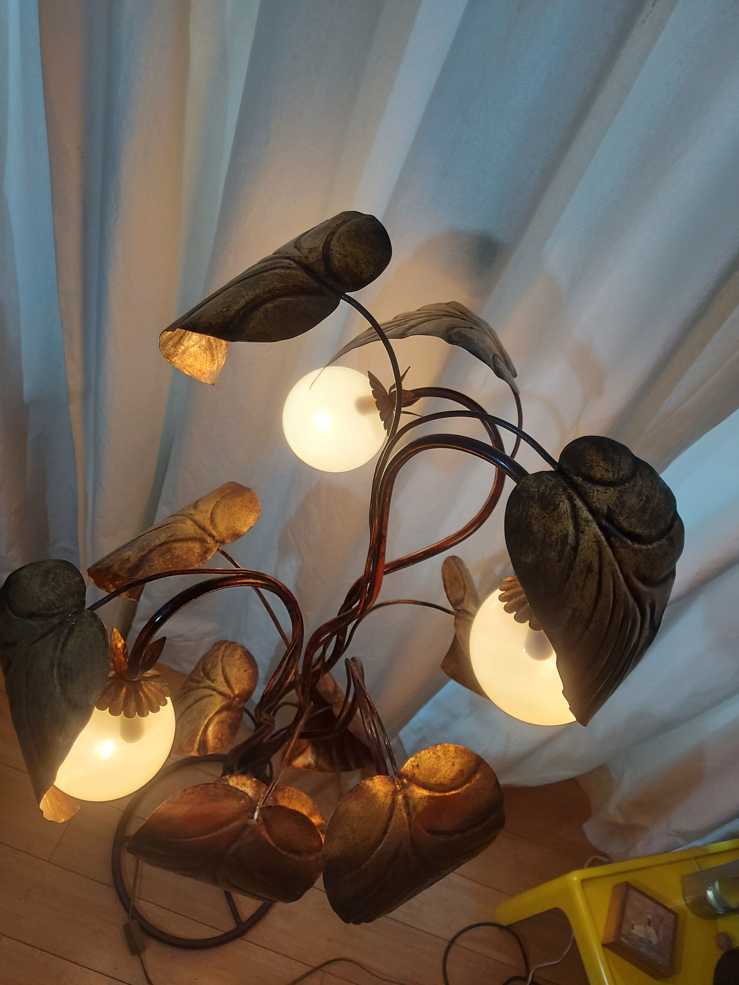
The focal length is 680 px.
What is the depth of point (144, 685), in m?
0.60
